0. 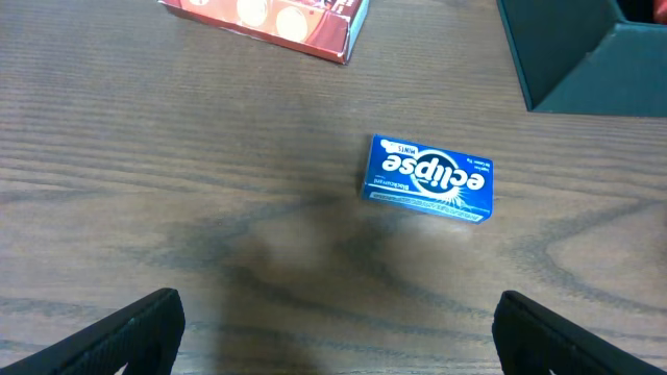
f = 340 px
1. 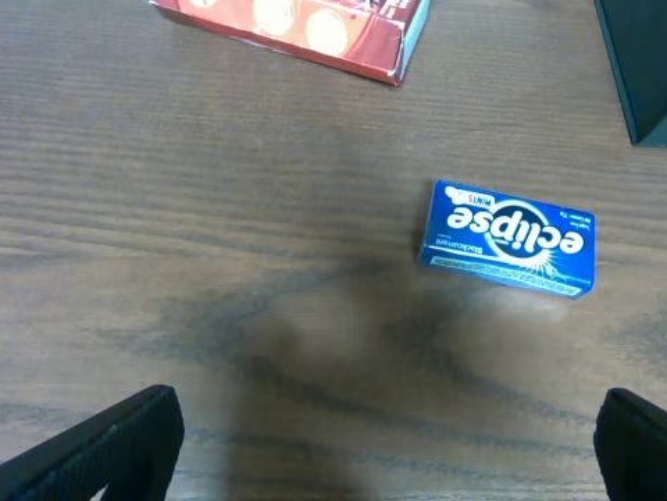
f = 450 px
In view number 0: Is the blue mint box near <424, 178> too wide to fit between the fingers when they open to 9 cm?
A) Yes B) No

B

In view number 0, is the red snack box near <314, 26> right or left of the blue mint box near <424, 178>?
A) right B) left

B

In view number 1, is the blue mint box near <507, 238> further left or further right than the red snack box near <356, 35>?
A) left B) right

B

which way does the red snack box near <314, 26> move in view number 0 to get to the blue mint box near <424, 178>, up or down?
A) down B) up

A

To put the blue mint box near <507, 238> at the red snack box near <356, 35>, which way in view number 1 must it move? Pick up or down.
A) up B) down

A

